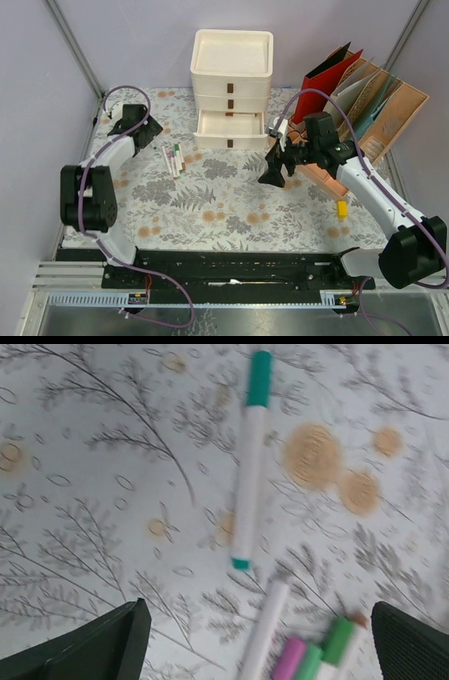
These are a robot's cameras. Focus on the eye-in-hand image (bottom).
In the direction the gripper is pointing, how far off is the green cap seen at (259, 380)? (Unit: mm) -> Ignoring sideways offset, the green cap seen at (259, 380) is ahead of the fingertips along the approach axis by 131 mm.
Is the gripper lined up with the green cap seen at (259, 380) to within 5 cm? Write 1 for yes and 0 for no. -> 1
